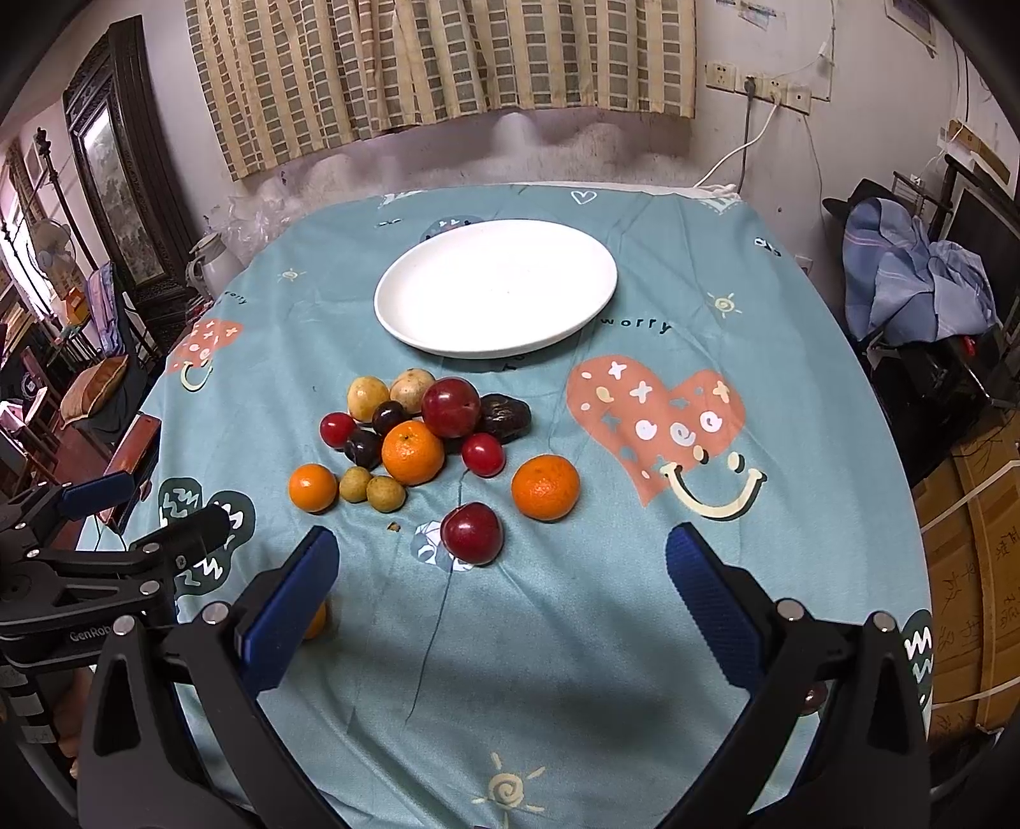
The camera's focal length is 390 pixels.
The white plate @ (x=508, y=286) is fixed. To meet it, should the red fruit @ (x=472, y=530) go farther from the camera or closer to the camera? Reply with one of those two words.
Farther
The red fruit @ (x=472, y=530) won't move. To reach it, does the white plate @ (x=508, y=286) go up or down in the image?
Down
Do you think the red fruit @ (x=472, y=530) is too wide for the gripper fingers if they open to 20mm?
Yes
